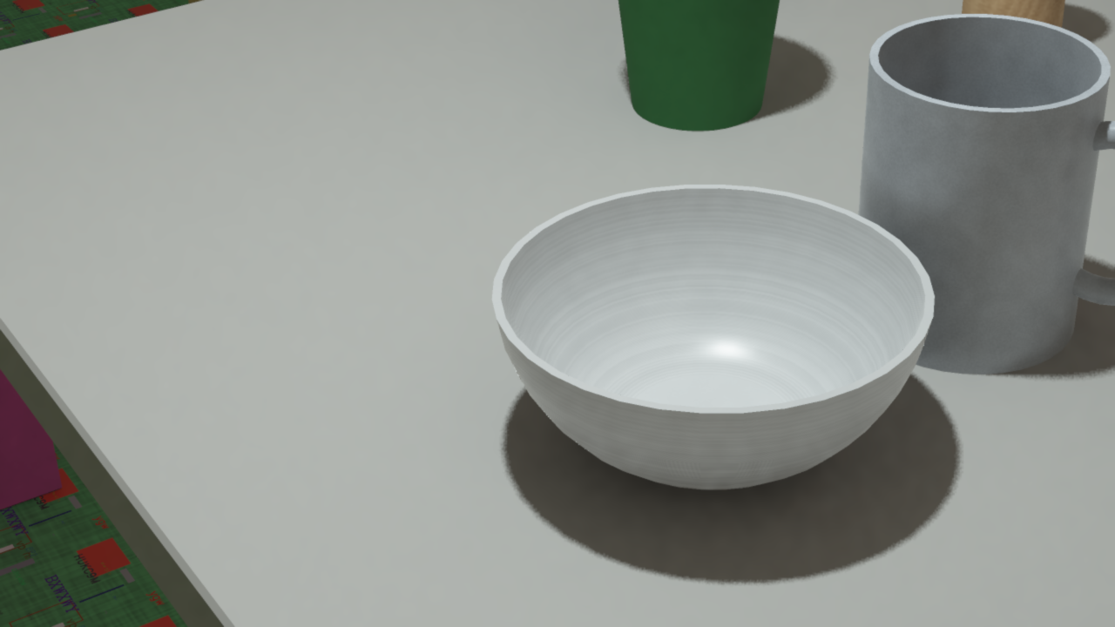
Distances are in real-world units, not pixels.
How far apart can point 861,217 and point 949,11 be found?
334 mm

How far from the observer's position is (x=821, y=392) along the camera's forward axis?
67.2 centimetres

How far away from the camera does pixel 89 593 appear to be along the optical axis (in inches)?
81.47

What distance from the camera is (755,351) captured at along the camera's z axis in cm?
69.4

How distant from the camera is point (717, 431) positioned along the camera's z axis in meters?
0.58

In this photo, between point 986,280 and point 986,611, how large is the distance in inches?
5.40

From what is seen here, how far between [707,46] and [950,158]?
208mm

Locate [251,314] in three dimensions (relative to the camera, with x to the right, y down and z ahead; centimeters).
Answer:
(-11.8, 0.1, 73.9)

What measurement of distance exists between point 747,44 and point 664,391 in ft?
0.73

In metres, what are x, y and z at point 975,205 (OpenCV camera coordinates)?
(0.143, -0.037, 0.658)

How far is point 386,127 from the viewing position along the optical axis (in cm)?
87.5

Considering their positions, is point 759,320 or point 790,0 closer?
point 759,320

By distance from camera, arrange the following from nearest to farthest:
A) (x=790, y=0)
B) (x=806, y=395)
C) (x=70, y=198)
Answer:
(x=806, y=395) → (x=70, y=198) → (x=790, y=0)

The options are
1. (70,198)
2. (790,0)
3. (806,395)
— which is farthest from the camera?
(790,0)

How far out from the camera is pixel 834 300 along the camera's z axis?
683 millimetres

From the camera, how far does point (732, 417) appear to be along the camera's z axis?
1.891 ft

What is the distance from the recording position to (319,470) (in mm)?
653

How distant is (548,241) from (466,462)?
0.276 feet

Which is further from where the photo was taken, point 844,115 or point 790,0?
point 790,0

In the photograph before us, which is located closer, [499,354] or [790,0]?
[499,354]

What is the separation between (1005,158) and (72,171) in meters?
0.41

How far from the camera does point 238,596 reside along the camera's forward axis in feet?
1.96

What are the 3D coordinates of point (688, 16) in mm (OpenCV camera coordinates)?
(57, -129, 829)
